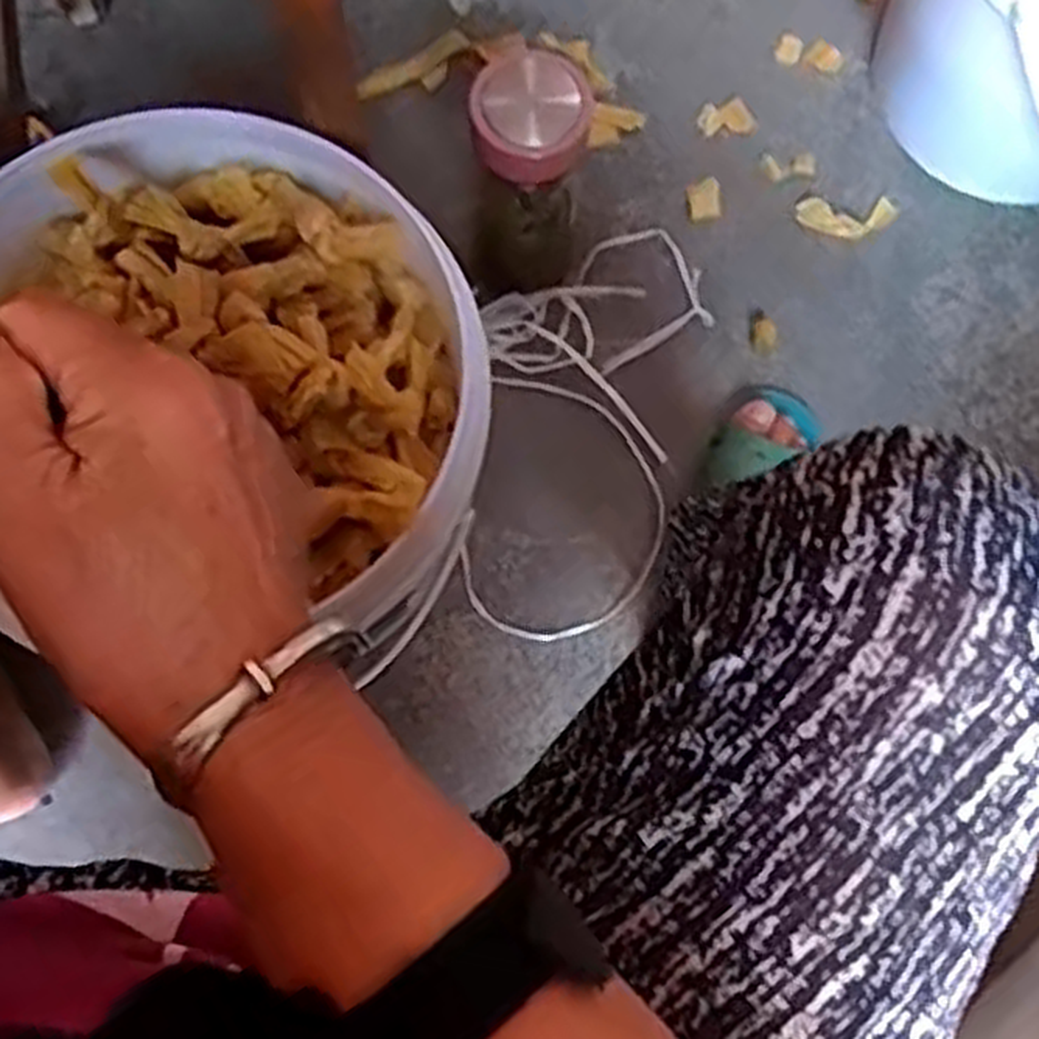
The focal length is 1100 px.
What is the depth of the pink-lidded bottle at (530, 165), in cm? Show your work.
Edges: (522, 38), (522, 292)
Physical span ≈ 16.1 cm
Apparent span = 292 − 38 = 254 px
Depth = focal length × physical span ÷ apparent span = 1100 × 16.1 ÷ 254 = 69.7 cm
